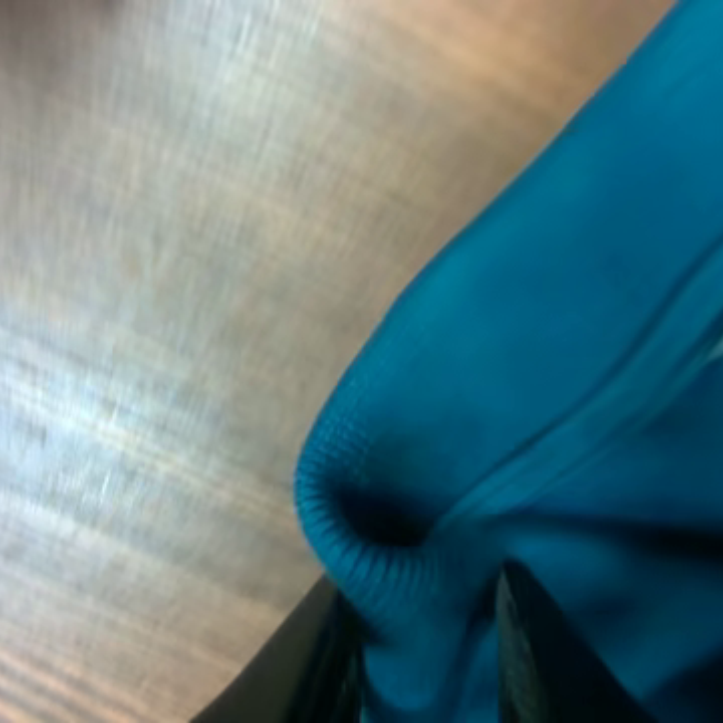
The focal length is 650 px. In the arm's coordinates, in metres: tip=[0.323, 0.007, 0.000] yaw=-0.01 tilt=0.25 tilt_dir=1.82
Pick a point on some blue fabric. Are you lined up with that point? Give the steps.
Blue fabric: pixel (539, 434)
Spot straight below the gripper: (428, 593)
Error right in the picture ≈ 0.016 m
Error up in the picture ≈ 0.022 m
Picture right, in the arm's axes = (cos(yaw), sin(yaw)) = (cos(-0.01), sin(-0.01)) = (1.000, -0.010)
Picture up, in the arm's axes = (-sin(yaw), cos(yaw)) = (0.010, 1.000)
Move = error right · picture right + error up · picture up = 0.016 · (1.000, -0.010) + 0.022 · (0.010, 1.000) = (0.016, 0.022) m
New position = tip + move = (0.323, 0.007) + (0.016, 0.022) = (0.339, 0.029) m
Distance to move = √(0.016² + 0.022²) = 0.027 m
Lined up (within 0.02 m)? 0.027 ≥ 0.02, so no
